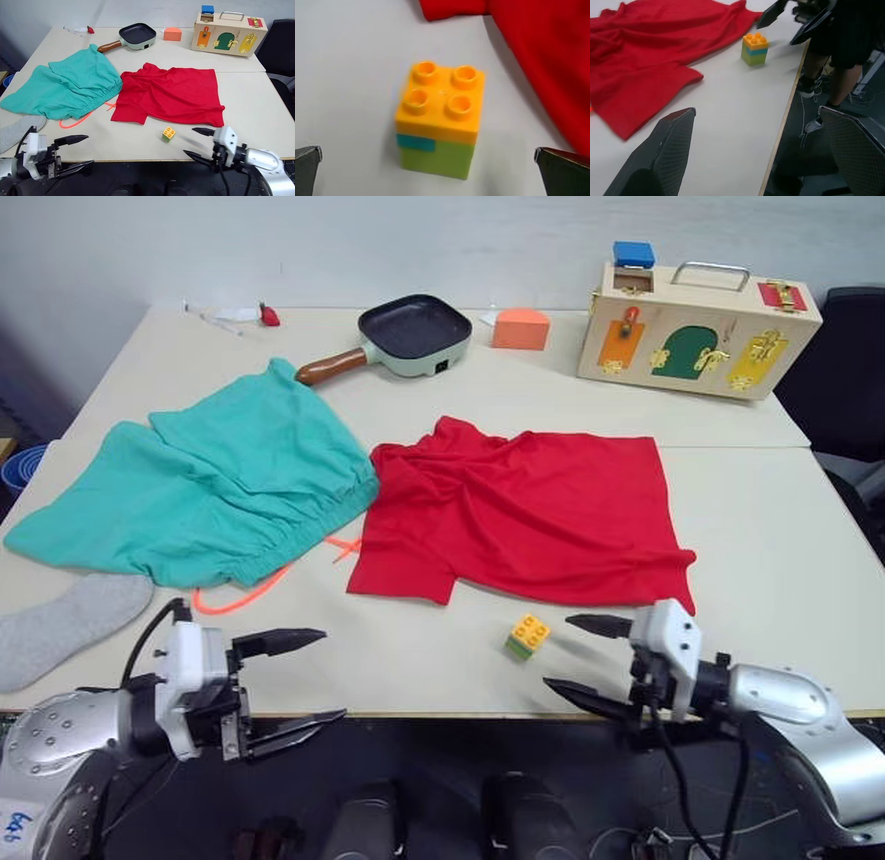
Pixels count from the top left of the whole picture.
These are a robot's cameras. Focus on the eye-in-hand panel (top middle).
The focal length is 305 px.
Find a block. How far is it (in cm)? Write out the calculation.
Pixel: (439, 124)
Opposite edges: (402, 97), (480, 106)
Span in the image = sqrt((480 - 402)^2 + (106 - 97)^2) = 79 px
Real span: about 2.9 cm
Depth = focal length * real span / span in the image = 305 * 2.9 / 79 = 11.2 cm
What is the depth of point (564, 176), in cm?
8.5
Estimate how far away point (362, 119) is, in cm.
15.5
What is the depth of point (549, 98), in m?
0.153
